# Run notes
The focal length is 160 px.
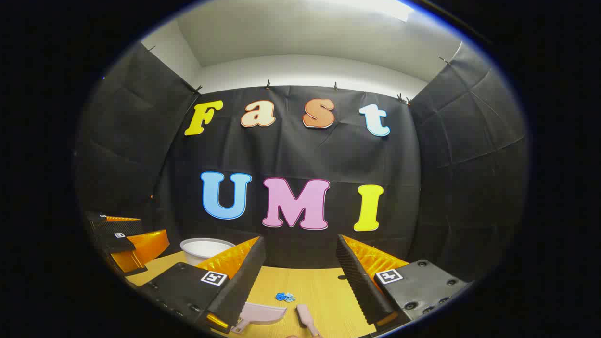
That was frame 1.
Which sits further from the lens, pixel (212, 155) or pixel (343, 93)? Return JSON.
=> {"answer": "pixel (343, 93)"}
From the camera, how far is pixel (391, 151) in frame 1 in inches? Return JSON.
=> {"answer_in": 30.9}
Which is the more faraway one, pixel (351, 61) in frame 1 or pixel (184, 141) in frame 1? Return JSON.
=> {"answer": "pixel (351, 61) in frame 1"}
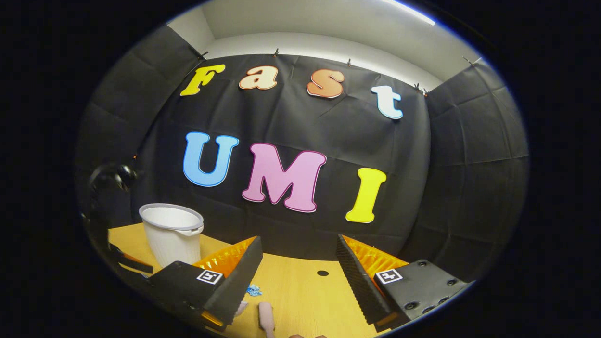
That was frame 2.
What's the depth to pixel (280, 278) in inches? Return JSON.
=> {"answer_in": 17.0}
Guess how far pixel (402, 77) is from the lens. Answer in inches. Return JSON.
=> {"answer_in": 30.2}
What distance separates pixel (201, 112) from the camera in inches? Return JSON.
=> {"answer_in": 24.6}
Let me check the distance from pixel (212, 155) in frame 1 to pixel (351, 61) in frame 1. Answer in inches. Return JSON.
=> {"answer_in": 62.5}
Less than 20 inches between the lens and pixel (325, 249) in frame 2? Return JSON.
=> {"answer": false}
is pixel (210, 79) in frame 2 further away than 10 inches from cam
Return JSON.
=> {"answer": true}
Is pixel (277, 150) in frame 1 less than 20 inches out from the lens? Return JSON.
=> {"answer": false}
